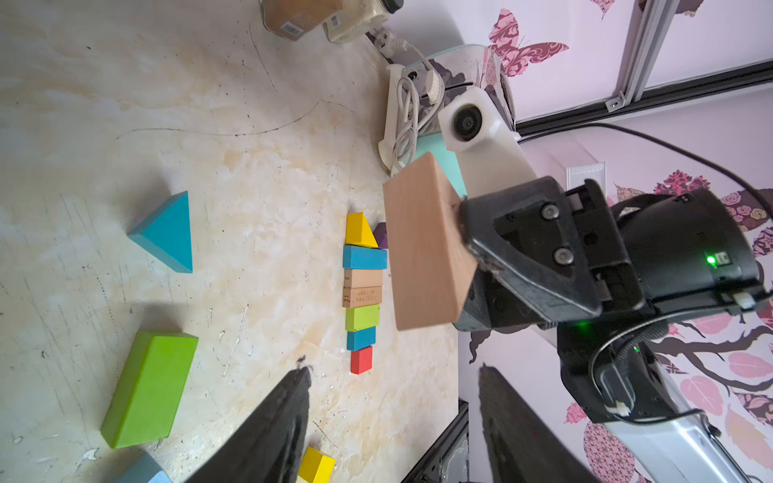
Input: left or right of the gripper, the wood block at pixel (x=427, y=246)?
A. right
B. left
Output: A
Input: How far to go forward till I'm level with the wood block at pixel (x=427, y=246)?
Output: 0.016 metres.
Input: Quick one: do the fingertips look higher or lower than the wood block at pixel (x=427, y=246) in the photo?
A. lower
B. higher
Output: A
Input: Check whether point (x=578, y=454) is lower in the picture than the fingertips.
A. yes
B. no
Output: A
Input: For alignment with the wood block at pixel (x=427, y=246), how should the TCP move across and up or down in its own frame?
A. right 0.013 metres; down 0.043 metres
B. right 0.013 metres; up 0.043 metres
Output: B
